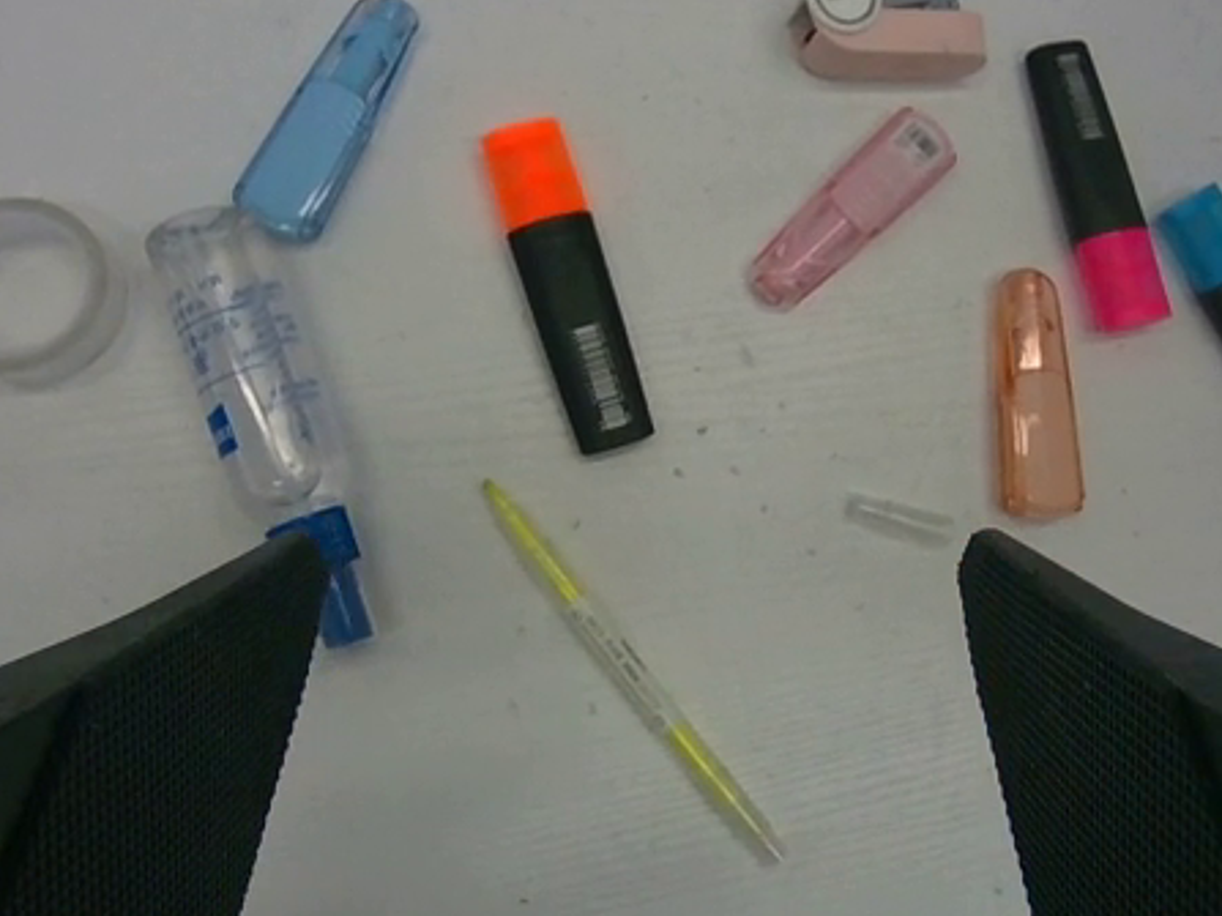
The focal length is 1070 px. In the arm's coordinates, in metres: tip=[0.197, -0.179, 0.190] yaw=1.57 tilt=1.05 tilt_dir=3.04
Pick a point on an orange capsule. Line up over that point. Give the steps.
Orange capsule: pixel (1034, 389)
Where the gripper would land: (547, 637)
Error right in the picture ≈ 0.158 m
Error up in the picture ≈ 0.081 m
Picture right, in the arm's axes = (cos(yaw), sin(yaw)) = (cos(1.57), sin(1.57)) = (0.001, 1.000)
Picture up, in the arm's axes = (-sin(yaw), cos(yaw)) = (-1.000, 0.001)
Move = error right * picture right + error up * picture up = 0.158 * (0.001, 1.000) + 0.081 * (-1.000, 0.001) = (-0.081, 0.158) m
New position = tip + move = (0.197, -0.179) + (-0.081, 0.158) = (0.116, -0.021) m
Length of the move = sqrt((-0.081)^2 + 0.158^2) = 0.178 m
Lined up before moving (within 0.02 m)? 0.178 >= 0.02, so no
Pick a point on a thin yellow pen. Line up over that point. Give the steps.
Thin yellow pen: pixel (630, 671)
Where the gripper would land: (547, 637)
Error right in the picture ≈ 0.024 m
Error up in the picture ≈ -0.010 m
Picture right, in the arm's axes = (cos(yaw), sin(yaw)) = (cos(1.57), sin(1.57)) = (0.001, 1.000)
Picture up, in the arm's axes = (-sin(yaw), cos(yaw)) = (-1.000, 0.001)
Move = error right * picture right + error up * picture up = 0.024 * (0.001, 1.000) + (-0.010) * (-1.000, 0.001) = (0.010, 0.024) m
New position = tip + move = (0.197, -0.179) + (0.010, 0.024) = (0.207, -0.155) m
Length of the move = sqrt(0.010^2 + 0.024^2) = 0.026 m
Lined up before moving (within 0.02 m)? 0.026 >= 0.02, so no
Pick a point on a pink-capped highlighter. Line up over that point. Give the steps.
Pink-capped highlighter: pixel (1094, 184)
Where the gripper would land: (547, 637)
Error right in the picture ≈ 0.182 m
Error up in the picture ≈ 0.153 m
Picture right, in the arm's axes = (cos(yaw), sin(yaw)) = (cos(1.57), sin(1.57)) = (0.001, 1.000)
Picture up, in the arm's axes = (-sin(yaw), cos(yaw)) = (-1.000, 0.001)
Move = error right * picture right + error up * picture up = 0.182 * (0.001, 1.000) + 0.153 * (-1.000, 0.001) = (-0.153, 0.182) m
New position = tip + move = (0.197, -0.179) + (-0.153, 0.182) = (0.044, 0.003) m
Length of the move = sqrt((-0.153)^2 + 0.182^2) = 0.238 m
Lined up before moving (within 0.02 m)? 0.238 >= 0.02, so no
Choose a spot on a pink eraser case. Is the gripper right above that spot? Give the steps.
Pink eraser case: pixel (889, 20)
Where the gripper would land: (547, 637)
Error right in the picture ≈ 0.105 m
Error up in the picture ≈ 0.199 m
Picture right, in the arm's axes = (cos(yaw), sin(yaw)) = (cos(1.57), sin(1.57)) = (0.001, 1.000)
Picture up, in the arm's axes = (-sin(yaw), cos(yaw)) = (-1.000, 0.001)
Move = error right * picture right + error up * picture up = 0.105 * (0.001, 1.000) + 0.199 * (-1.000, 0.001) = (-0.199, 0.105) m
New position = tip + move = (0.197, -0.179) + (-0.199, 0.105) = (-0.002, -0.074) m
Length of the move = sqrt((-0.199)^2 + 0.105^2) = 0.225 m
Lined up (within 0.02 m)? 0.225 >= 0.02, so no
